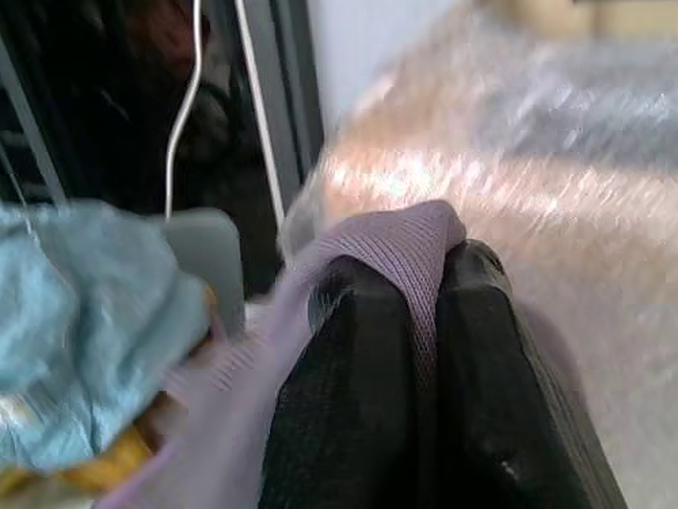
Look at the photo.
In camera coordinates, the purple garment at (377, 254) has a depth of 0.082 meters.
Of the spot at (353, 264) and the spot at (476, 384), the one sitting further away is the spot at (353, 264).
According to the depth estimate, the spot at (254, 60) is 0.793 meters from the camera.
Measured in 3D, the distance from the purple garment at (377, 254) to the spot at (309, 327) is 0.021 meters.
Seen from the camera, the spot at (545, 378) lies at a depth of 0.062 meters.
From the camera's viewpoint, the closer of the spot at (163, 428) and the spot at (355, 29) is the spot at (163, 428).
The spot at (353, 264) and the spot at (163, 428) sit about 0.422 meters from each other.
